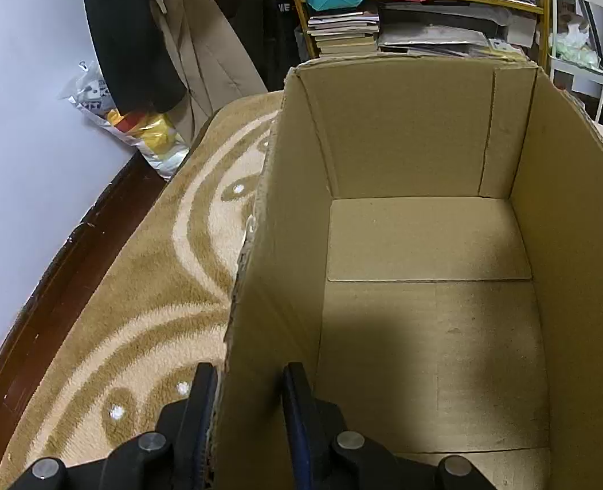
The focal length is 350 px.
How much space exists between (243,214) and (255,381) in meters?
0.213

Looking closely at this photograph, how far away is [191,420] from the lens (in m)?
0.076

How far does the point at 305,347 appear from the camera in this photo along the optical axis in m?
0.155

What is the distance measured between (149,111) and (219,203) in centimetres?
71.3

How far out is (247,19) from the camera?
86.4 centimetres

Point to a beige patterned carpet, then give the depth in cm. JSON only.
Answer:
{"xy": [152, 276], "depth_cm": 27.4}

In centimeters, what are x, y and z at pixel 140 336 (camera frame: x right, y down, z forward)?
(-11.9, 6.7, 23.7)

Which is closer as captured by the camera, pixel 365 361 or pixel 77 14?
pixel 365 361

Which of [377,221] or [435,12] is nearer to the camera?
[377,221]

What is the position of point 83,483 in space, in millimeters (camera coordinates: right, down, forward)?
(-46, 51, 52)

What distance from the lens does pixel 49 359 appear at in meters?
0.774

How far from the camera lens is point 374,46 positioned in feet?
2.760

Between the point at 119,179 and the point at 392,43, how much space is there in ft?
3.042

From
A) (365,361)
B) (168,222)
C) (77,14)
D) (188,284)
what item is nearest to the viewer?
(365,361)

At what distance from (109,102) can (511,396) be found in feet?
3.290

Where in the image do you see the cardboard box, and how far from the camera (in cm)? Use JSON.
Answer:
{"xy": [433, 310], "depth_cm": 19.1}

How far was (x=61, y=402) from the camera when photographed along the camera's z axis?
0.208 meters

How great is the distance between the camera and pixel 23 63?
0.633 m

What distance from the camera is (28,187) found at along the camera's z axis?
29.43 inches
